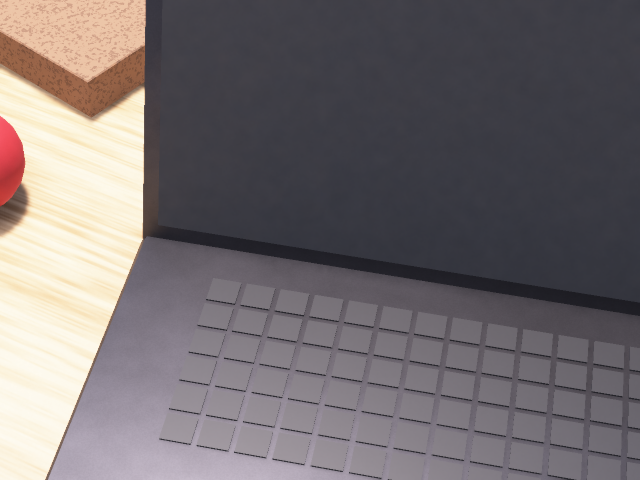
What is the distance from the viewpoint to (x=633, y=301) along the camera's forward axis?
0.72 m

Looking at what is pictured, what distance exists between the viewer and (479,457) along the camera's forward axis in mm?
649

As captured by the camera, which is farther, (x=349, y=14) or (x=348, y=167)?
(x=348, y=167)

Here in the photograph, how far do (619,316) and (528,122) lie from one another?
0.12 meters

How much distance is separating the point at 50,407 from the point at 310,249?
0.544 feet

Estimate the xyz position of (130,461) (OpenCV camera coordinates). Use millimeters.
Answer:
(-92, 107, 641)

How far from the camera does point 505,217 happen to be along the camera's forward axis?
2.310 feet

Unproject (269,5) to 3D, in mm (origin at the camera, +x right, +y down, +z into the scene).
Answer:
(-25, -118, 666)

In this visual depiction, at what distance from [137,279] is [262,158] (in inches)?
3.80

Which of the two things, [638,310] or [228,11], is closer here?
[228,11]

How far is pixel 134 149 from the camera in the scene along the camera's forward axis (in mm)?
820

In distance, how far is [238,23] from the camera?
674 mm

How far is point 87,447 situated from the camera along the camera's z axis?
25.42 inches

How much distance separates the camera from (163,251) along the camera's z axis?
0.74m

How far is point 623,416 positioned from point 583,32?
195 mm

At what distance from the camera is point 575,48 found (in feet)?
2.13
